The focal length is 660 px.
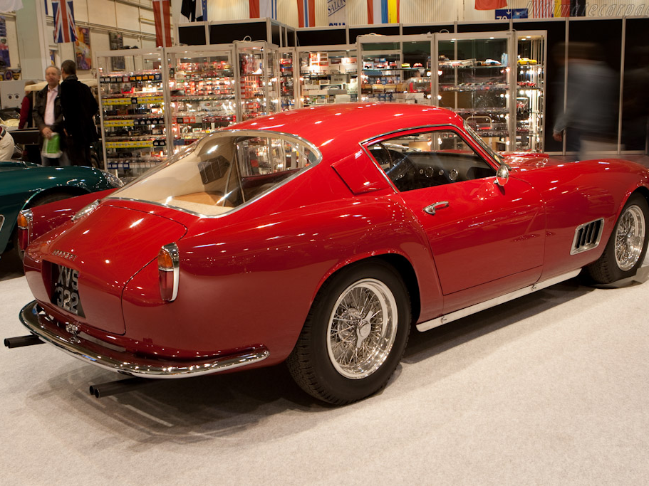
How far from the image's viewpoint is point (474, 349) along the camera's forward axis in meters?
3.78

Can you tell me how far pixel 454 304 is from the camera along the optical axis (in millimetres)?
3550

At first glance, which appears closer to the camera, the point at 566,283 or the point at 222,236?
the point at 222,236

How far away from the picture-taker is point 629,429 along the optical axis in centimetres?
284

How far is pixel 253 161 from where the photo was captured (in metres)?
3.78

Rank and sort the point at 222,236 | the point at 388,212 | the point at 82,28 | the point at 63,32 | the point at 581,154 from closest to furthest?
1. the point at 222,236
2. the point at 388,212
3. the point at 581,154
4. the point at 63,32
5. the point at 82,28

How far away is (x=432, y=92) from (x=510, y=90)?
3.84 ft

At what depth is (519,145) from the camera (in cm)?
1136

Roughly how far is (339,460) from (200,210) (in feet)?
4.02

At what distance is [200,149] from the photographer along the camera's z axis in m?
3.66

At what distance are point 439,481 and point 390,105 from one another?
2.14m

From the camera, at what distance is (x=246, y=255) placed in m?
2.67

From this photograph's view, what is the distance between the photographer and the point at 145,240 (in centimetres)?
281

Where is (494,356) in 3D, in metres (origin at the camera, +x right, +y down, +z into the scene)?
(0.96, 0.64, 3.66)

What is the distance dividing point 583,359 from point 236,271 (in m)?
2.08

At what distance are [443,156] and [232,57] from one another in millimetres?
6807

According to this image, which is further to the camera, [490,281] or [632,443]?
[490,281]

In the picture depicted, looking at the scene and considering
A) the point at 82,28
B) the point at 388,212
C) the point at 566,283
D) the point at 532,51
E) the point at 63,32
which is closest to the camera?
the point at 388,212

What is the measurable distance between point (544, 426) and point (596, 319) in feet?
5.08

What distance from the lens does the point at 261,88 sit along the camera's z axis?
10536 millimetres

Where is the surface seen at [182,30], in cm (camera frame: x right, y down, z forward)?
(-279, -418, 1296)

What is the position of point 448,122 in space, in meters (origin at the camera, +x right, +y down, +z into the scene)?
(0.72, -0.70, 3.78)

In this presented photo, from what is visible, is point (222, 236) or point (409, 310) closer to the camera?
point (222, 236)
